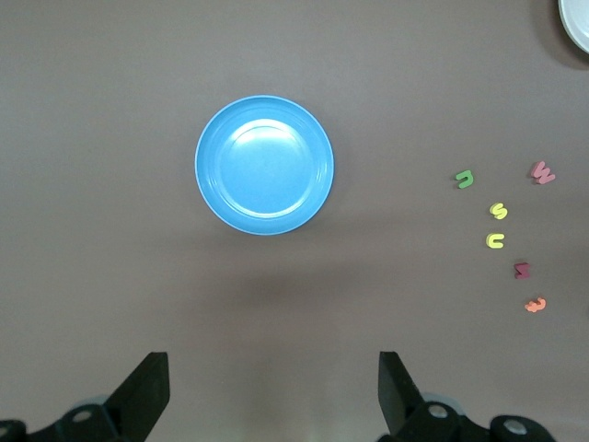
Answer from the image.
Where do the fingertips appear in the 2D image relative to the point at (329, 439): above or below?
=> above
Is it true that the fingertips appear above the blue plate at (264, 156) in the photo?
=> no
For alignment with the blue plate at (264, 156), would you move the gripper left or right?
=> left
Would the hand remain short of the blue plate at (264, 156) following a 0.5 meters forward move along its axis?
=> no
